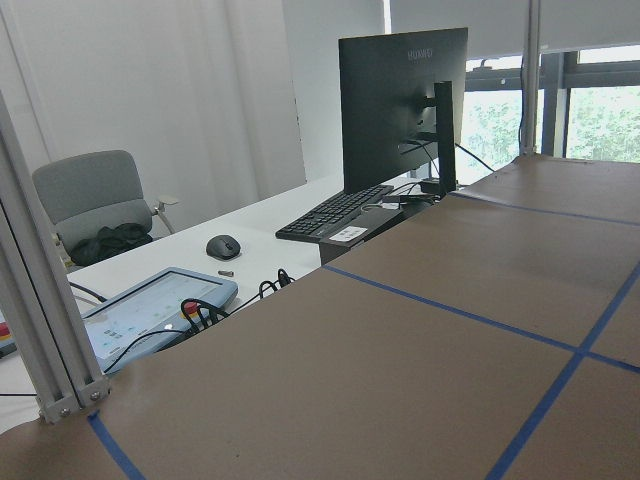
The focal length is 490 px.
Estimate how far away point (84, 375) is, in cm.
53.0
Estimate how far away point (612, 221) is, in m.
0.84
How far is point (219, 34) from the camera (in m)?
2.59
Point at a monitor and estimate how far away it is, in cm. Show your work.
Position in the image: (376, 57)
Endpoints: (402, 33), (408, 170)
Size in pixels = √((408 − 402)² + (170 − 33)²) = 137 px
Physical size ≈ 31.6 cm
Distance = focal length × physical size / size in pixels = 490 × 31.6 / 137 = 113.0 cm
